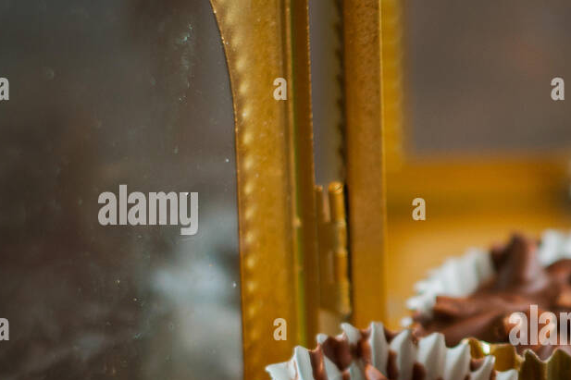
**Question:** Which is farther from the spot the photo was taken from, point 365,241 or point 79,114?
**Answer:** point 365,241

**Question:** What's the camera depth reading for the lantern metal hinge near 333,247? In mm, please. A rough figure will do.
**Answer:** around 325 millimeters

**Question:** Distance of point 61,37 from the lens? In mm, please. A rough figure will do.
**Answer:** around 265 millimeters

